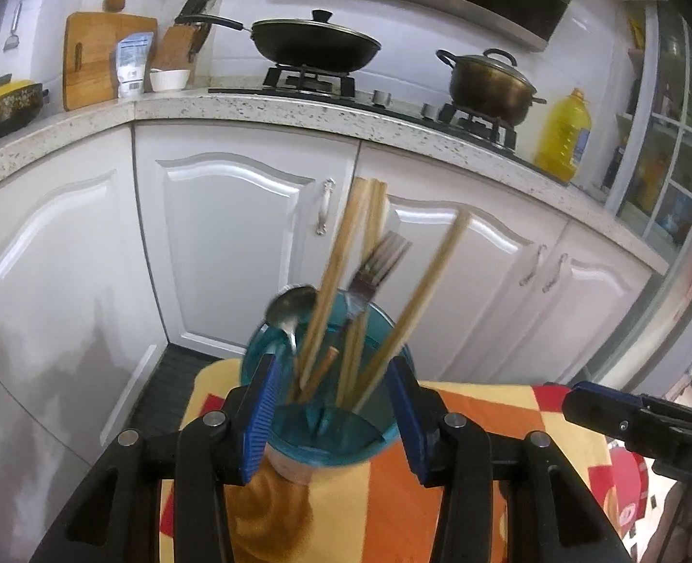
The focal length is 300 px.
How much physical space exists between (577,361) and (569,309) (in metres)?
0.288

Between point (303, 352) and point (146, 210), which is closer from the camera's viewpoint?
point (303, 352)

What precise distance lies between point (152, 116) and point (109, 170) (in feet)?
0.420

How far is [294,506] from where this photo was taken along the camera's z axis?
20.7 centimetres

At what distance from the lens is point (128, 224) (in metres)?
0.507

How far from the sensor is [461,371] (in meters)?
0.765

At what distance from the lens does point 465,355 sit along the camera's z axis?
72.1 cm

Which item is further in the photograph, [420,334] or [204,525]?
[420,334]

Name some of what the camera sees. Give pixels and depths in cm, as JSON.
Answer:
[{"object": "pot", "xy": [490, 83], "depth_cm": 52.3}, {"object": "spoon", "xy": [290, 305], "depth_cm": 19.6}, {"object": "utensil cup", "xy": [331, 453], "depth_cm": 15.6}, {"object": "black pan", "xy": [317, 44], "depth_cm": 49.2}, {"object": "yellow oil bottle", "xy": [563, 137], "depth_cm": 71.5}, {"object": "metal fork", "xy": [379, 262], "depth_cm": 20.7}]

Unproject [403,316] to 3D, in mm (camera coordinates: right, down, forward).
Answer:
(41, 24, 208)

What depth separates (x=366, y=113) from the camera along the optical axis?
0.400 meters

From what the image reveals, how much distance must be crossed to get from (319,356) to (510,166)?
429 millimetres

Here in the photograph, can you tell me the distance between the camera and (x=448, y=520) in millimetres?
44

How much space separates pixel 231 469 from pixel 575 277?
0.755 metres

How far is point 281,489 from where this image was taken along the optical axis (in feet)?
0.711

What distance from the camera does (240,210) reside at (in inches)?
20.84

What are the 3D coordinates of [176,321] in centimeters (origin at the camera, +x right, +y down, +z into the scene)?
(-48.0, 10.9, 73.9)

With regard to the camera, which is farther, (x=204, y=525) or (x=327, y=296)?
(x=327, y=296)
